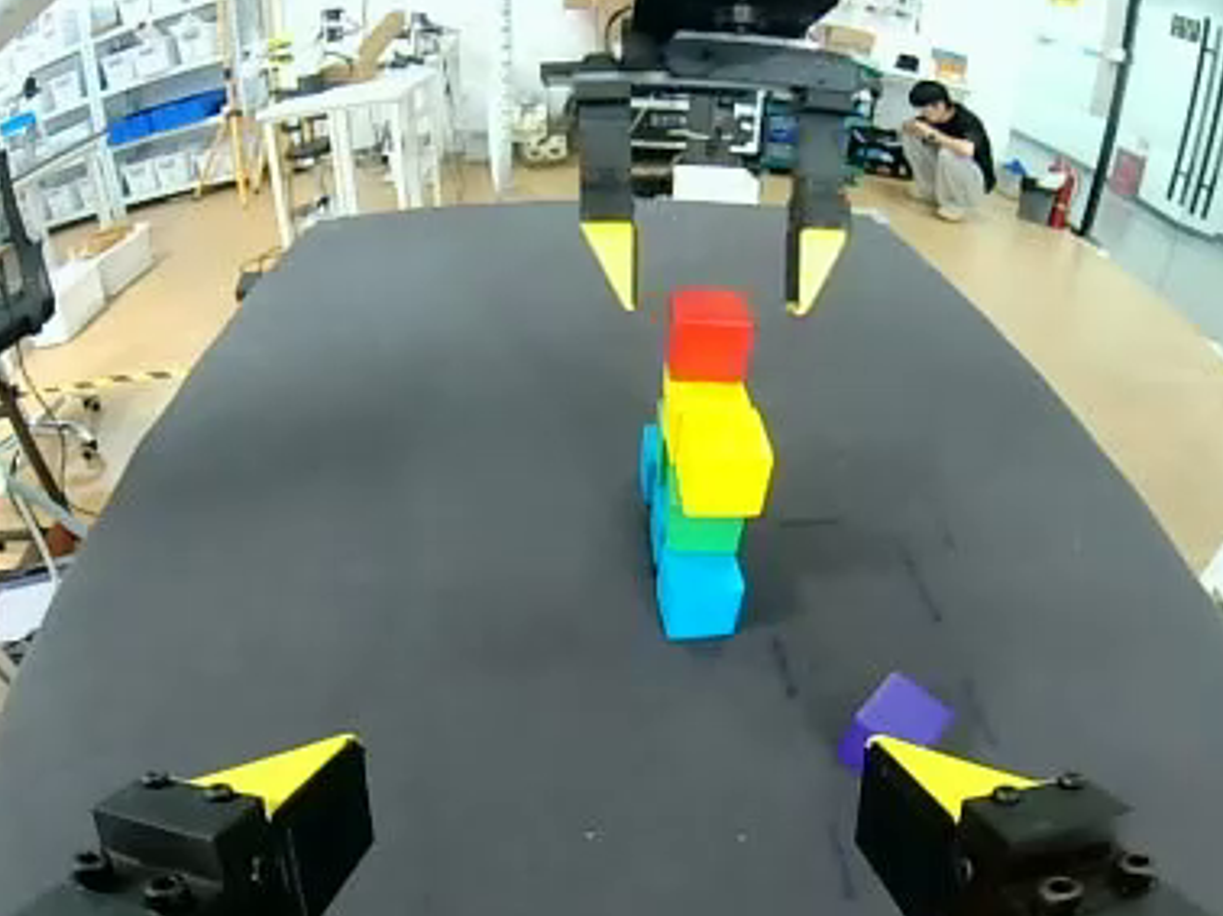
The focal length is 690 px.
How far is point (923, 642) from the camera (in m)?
0.29
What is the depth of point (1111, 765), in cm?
23.9
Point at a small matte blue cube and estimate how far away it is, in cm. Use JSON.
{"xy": [700, 587], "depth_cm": 27.6}
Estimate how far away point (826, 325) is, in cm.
52.1
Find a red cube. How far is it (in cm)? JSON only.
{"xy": [706, 318], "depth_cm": 26.1}
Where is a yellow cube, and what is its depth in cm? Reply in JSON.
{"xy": [723, 458], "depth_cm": 24.5}
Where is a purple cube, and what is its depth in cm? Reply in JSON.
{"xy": [901, 710], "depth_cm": 23.2}
